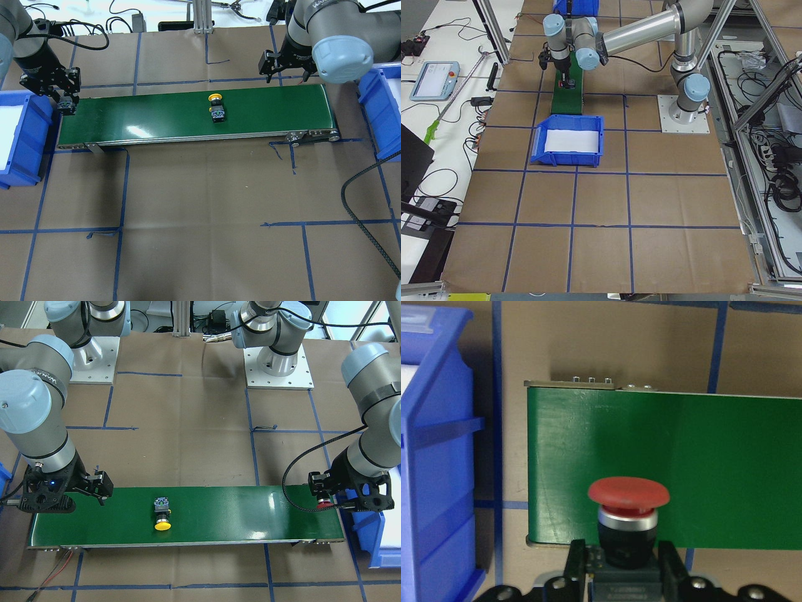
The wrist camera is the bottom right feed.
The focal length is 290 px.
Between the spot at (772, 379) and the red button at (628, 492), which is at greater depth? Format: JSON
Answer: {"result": "spot at (772, 379)"}
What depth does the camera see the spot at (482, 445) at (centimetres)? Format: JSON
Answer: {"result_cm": 33.8}
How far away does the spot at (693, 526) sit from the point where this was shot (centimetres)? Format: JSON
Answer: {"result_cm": 28.6}
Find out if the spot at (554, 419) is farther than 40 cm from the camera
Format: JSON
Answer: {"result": false}
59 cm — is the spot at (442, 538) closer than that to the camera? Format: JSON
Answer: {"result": true}
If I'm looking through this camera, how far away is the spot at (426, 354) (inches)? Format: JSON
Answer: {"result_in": 8.9}
